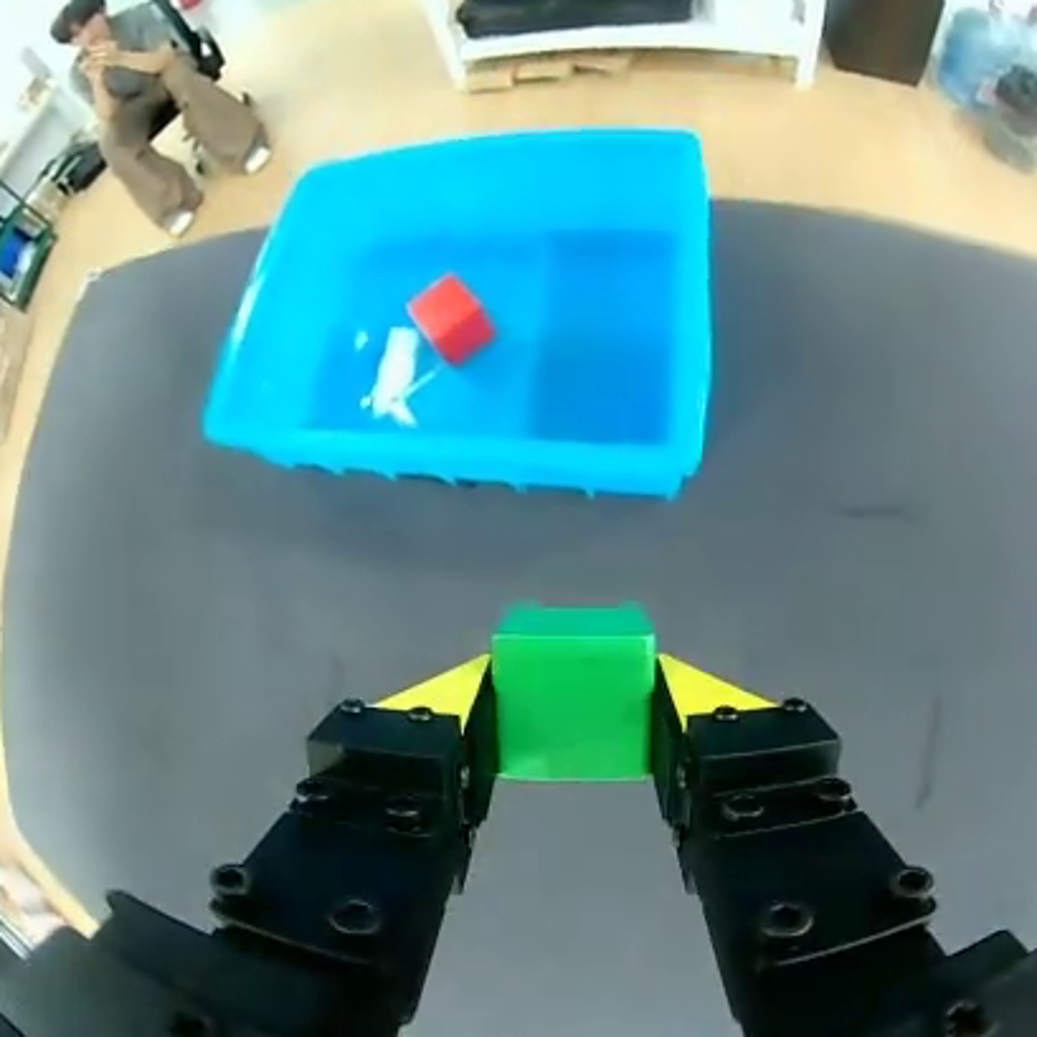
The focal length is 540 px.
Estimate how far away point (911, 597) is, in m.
0.218
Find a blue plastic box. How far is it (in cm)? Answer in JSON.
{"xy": [574, 229], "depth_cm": 28.2}
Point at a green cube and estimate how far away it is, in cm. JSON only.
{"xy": [574, 668], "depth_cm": 10.3}
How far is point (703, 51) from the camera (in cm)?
131.2
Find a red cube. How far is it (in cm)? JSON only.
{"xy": [450, 313], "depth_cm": 24.8}
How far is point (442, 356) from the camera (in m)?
0.278
